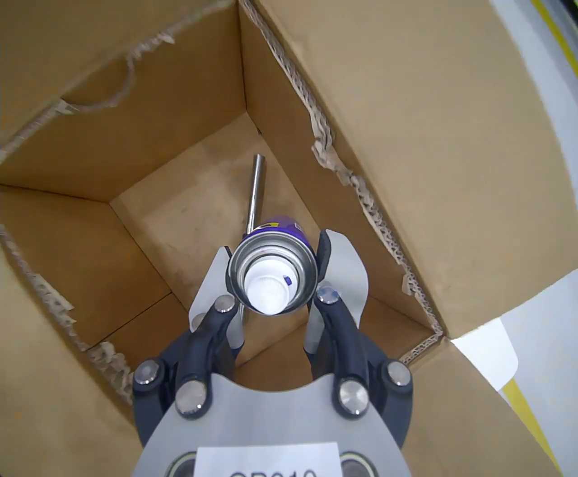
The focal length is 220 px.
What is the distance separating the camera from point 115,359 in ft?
0.514

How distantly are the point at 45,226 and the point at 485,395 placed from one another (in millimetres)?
370

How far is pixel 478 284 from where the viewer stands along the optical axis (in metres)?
0.162

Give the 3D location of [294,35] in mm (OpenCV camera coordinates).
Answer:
(6, -134, 139)

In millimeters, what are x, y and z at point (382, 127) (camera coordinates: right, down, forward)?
(66, -73, 145)

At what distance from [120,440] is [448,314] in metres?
0.261

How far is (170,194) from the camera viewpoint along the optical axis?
0.284 meters

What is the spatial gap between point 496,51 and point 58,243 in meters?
0.350

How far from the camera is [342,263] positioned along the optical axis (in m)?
0.101

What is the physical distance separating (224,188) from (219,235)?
63 mm

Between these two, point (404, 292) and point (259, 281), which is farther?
point (404, 292)

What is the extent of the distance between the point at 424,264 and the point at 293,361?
0.187 metres

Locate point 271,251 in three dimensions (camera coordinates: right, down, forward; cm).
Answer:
(-0.6, 0.7, 9.7)

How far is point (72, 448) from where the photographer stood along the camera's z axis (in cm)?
13.6

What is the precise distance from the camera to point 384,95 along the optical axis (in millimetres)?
140

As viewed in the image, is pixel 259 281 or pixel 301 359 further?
pixel 301 359

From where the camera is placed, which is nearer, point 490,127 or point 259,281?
point 259,281

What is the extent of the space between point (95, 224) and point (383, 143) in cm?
28.8

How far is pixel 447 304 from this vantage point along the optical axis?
0.168 metres

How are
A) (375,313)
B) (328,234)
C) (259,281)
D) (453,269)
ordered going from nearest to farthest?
(259,281), (328,234), (453,269), (375,313)

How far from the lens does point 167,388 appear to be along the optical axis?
6.9cm

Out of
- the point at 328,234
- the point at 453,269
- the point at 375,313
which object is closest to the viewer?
the point at 328,234

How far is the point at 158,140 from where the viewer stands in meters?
0.219
